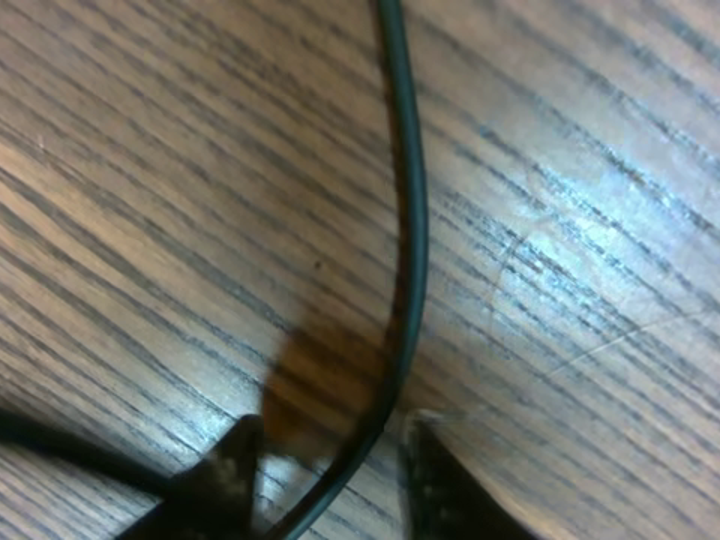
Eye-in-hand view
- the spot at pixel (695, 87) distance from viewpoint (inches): 3.3
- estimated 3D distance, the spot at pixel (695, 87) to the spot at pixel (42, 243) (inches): 4.8
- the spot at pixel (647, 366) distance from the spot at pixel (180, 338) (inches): 3.5
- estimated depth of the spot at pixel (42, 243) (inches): 3.7
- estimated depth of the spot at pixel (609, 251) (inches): 3.5
